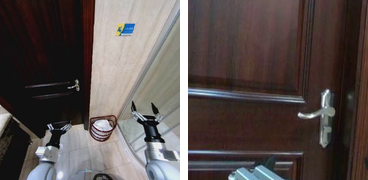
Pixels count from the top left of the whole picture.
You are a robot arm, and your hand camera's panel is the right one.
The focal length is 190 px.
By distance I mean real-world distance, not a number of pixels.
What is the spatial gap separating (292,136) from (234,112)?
0.181m

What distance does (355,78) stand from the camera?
0.514m

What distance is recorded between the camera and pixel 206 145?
0.580 meters

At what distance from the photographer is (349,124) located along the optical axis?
0.529 meters

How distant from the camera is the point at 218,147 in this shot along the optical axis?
0.582 meters

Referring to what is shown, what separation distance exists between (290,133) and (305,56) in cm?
18.4

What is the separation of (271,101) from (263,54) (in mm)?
107

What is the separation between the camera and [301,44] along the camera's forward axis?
1.891ft

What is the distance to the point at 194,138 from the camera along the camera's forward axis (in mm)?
578

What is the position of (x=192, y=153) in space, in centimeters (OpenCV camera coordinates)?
(-23.7, 13.7, 58.0)

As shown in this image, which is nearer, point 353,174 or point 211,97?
point 353,174

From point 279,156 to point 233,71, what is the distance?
0.237 metres

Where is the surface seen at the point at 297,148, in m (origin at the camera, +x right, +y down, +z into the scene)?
(0.064, 0.138, 0.592)

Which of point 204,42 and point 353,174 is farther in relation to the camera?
point 204,42

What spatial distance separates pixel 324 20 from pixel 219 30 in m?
0.305

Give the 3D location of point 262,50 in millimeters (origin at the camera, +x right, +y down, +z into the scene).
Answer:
(-42, -87, 575)

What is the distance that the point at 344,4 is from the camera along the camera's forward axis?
0.570 meters

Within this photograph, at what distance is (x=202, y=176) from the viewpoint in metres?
0.586

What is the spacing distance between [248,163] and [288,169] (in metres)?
0.126

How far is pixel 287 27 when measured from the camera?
0.573 m
